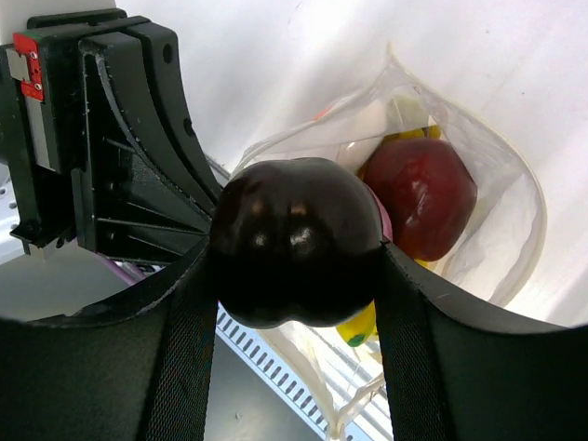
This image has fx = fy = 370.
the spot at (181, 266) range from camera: 11.1 cm
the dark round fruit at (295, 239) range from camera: 11.8 cm
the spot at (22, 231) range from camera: 17.1 cm
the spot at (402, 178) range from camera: 23.8 cm
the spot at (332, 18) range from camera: 40.0 cm
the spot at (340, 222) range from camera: 12.3 cm
